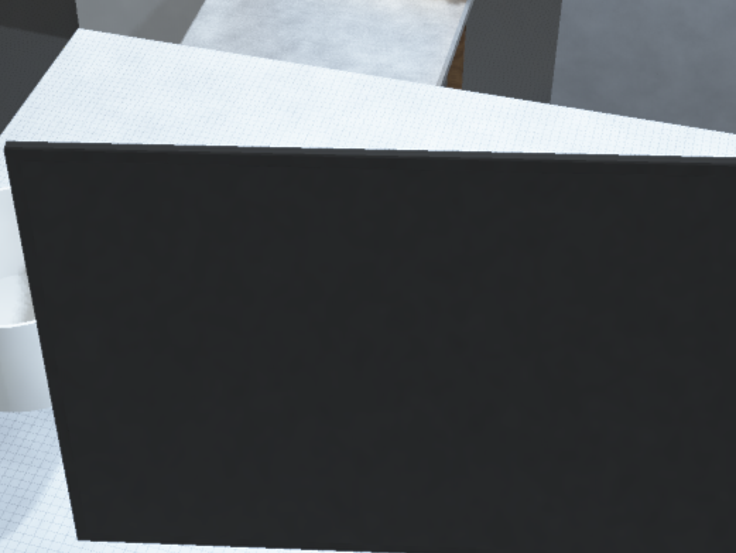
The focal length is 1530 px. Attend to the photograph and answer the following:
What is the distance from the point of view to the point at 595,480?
1.090 m

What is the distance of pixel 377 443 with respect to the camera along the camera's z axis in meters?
1.071

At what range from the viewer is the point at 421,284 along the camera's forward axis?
38.08 inches

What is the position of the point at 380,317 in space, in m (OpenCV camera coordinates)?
(0.008, 0.026, 0.988)

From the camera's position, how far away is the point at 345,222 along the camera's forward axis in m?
0.934

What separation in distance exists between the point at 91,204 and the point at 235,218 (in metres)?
0.089

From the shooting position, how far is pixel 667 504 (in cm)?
110.5

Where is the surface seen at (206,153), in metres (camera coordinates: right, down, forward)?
(-0.095, -0.073, 0.901)

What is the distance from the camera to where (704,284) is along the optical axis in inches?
37.82

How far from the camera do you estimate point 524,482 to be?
3.591 feet

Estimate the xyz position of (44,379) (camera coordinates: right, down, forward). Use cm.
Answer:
(-30.1, 9.6, 140.9)

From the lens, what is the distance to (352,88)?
5.961ft

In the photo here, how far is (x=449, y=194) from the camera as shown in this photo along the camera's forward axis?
917 mm

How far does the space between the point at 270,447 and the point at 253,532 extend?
9.9cm
